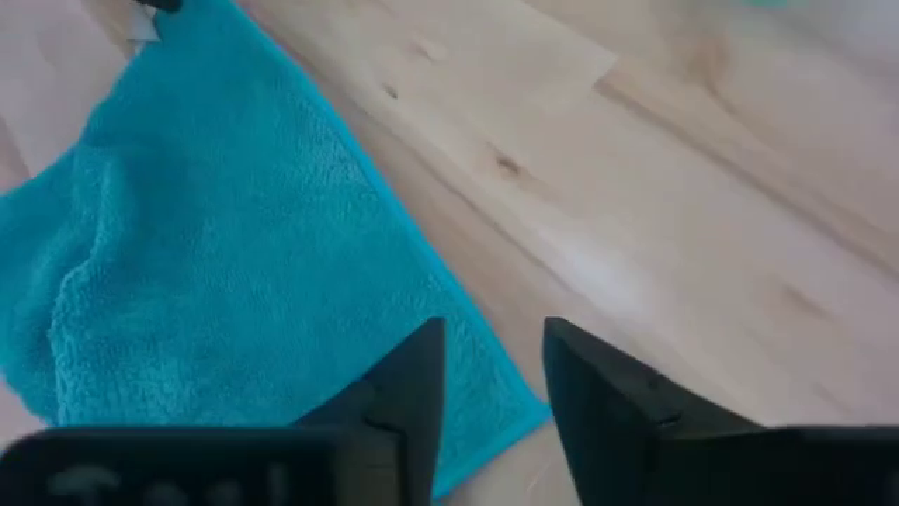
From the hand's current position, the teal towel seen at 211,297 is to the left.
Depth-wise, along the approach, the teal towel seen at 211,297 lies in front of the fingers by 0.09 m.
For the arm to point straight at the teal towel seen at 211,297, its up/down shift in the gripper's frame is 0.04 m down.
